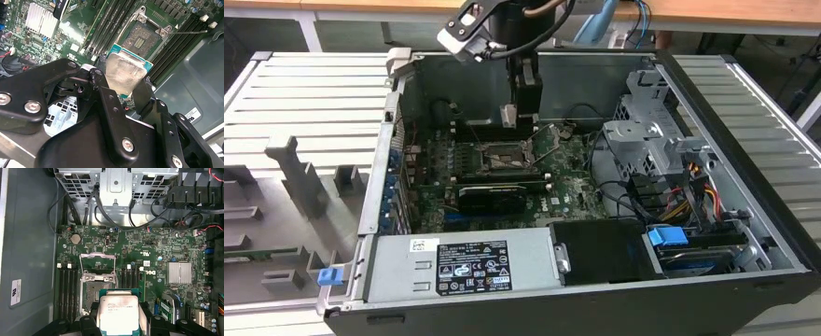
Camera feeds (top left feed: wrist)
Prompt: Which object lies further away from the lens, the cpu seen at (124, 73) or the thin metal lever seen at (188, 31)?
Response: The thin metal lever.

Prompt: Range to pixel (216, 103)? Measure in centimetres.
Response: 18.3 centimetres.

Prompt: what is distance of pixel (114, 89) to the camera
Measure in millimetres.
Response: 157 millimetres.

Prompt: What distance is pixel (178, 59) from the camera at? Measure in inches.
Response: 10.8 inches.

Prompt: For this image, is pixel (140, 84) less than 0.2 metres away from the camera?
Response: Yes.

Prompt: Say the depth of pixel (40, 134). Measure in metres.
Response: 0.062 metres.

